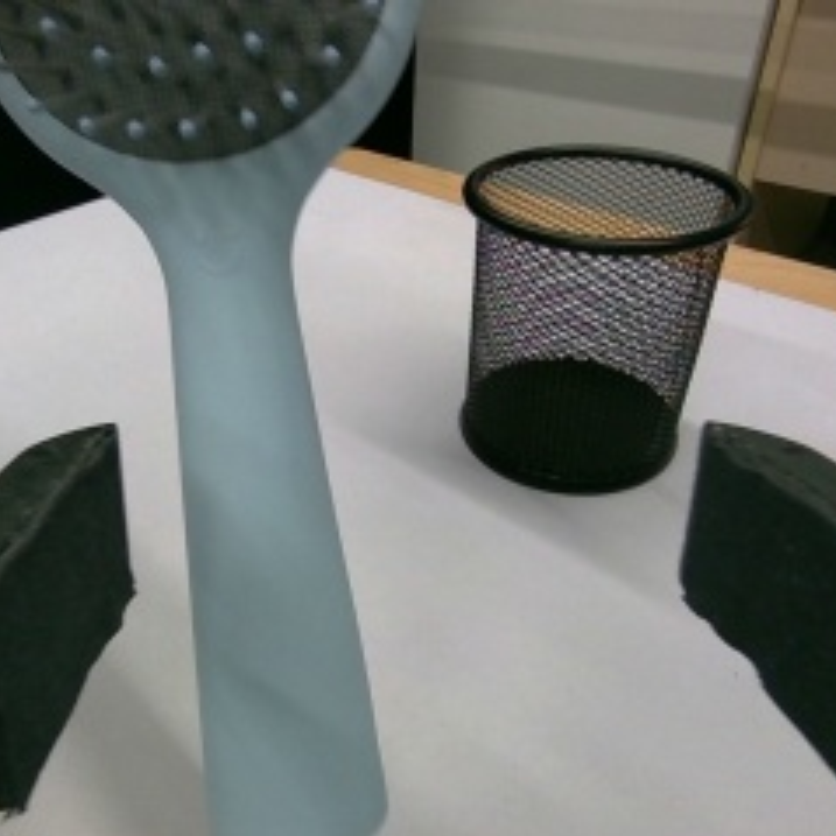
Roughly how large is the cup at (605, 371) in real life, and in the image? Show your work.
Physical size ~ 12.4 cm
Edges: (604, 492), (609, 149)
Size in the image = sqrt((609 - 604)**2 + (492 - 149)**2) = 343 px
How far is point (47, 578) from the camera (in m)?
0.073
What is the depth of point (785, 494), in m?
0.075
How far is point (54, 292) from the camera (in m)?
0.429
